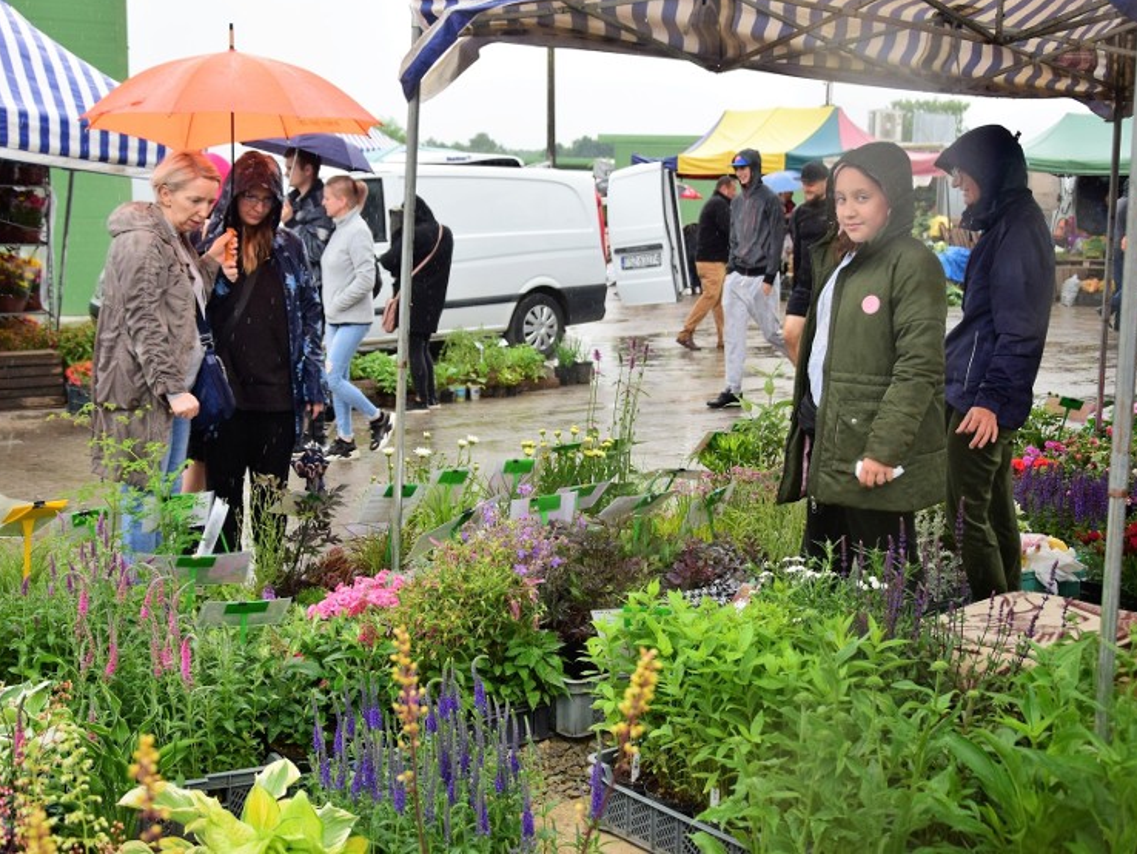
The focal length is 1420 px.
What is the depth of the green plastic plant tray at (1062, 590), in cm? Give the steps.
Opposite edges: (1020, 580), (1081, 590)
True span ≈ 25.0 cm
Apparent span = √((1081 - 1020)² + (590 - 580)²) = 62 px
Depth = focal length × true span / apparent span = 1420 × 25.0 / 62 = 572.6 cm
